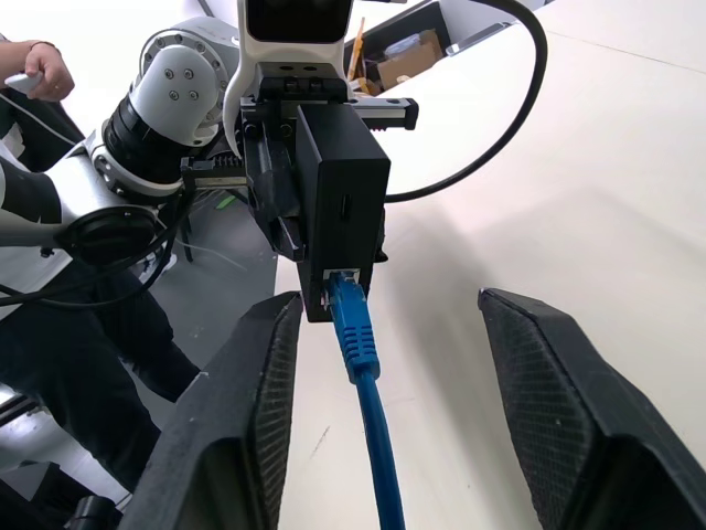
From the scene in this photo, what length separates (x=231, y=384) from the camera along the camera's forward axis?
6.5 centimetres

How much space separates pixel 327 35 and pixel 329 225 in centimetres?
10.2

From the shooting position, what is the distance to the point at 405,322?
0.887 feet

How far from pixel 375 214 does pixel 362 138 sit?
20mm

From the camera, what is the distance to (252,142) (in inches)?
6.28

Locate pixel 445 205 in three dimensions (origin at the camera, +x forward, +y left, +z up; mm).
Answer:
(340, -77, 46)

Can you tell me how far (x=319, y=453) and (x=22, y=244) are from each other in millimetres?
220

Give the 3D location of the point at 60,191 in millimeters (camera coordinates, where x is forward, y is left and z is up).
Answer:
(281, 187, 48)

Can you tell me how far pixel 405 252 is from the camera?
32.1 centimetres

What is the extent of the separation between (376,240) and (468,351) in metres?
0.14

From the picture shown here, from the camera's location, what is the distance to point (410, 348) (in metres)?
0.25

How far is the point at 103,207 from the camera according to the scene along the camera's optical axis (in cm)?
28.0

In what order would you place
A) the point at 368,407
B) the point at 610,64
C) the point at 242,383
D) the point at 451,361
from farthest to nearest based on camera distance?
1. the point at 610,64
2. the point at 451,361
3. the point at 368,407
4. the point at 242,383

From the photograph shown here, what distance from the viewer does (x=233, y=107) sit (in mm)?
188

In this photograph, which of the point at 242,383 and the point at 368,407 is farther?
the point at 368,407

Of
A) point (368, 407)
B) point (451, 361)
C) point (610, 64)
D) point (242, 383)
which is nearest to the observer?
point (242, 383)

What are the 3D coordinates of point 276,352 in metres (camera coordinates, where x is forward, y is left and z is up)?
(0.074, 0.012, -0.015)

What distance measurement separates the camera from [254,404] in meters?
0.06

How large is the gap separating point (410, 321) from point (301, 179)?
0.536ft

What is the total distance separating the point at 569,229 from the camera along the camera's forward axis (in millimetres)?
266

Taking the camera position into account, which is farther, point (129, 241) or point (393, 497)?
point (129, 241)

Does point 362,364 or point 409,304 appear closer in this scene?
point 362,364

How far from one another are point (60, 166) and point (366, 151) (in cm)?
27.5
